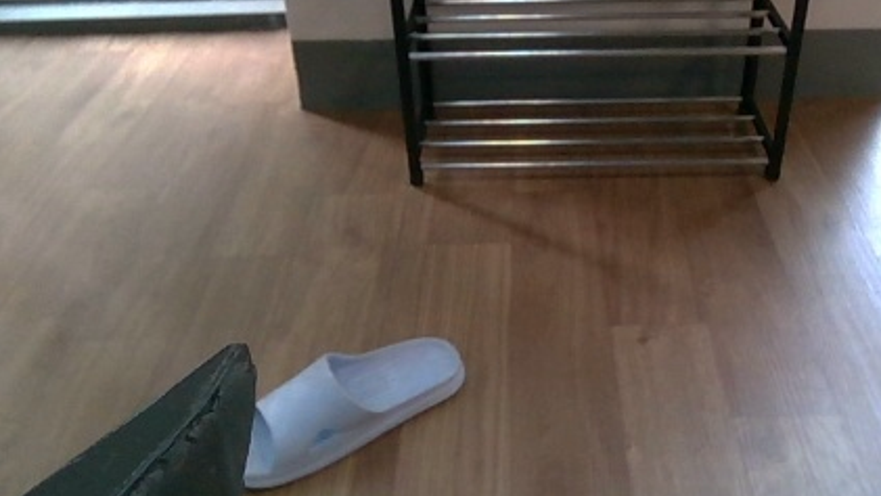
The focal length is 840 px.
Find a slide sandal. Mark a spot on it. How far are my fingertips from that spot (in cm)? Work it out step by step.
Where the fingertips would meet: at (599, 375), depth: about 10.0 cm
Slide sandal: at (346, 398), depth: about 72.0 cm
Forward = object depth - fingertip depth = 72.0 - 10.0 = 62.0 cm
Right of the fingertips: about -17.0 cm
Down from the fingertips: about 16.0 cm
Total distance = sqrt(forward^2 + right^2 + down^2) = sqrt(62.0^2 + (-17.0)^2 + 16.0^2) = 66.2 cm
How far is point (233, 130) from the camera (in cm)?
123.5
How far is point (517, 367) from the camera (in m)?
0.826
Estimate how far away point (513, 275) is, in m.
0.943
